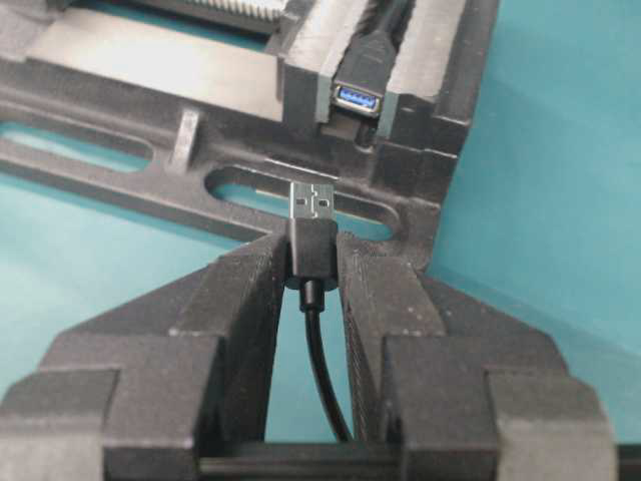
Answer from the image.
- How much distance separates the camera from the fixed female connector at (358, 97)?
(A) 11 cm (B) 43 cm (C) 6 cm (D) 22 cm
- D
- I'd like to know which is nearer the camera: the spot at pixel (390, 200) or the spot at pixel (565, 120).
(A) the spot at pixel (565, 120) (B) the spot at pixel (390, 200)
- B
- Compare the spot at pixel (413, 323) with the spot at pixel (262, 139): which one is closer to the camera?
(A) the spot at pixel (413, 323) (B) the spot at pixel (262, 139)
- A
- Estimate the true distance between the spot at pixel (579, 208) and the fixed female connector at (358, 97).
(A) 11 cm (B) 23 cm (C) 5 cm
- A
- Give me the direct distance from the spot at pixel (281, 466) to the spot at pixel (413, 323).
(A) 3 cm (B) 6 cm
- A
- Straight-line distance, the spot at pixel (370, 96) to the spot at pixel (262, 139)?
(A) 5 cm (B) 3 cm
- A
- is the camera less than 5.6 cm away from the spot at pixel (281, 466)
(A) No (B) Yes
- A
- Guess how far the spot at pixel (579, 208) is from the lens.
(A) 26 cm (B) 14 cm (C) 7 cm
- A
